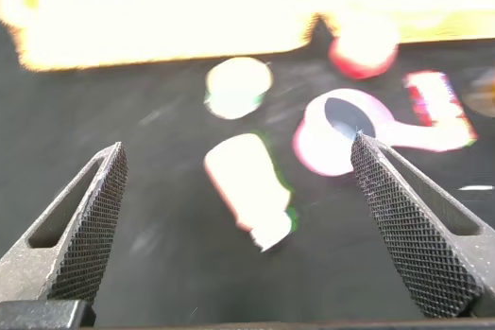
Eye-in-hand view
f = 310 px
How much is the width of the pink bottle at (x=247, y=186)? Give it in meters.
0.060 meters
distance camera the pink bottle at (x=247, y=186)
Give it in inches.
12.0 inches
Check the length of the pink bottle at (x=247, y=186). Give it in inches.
4.5 inches
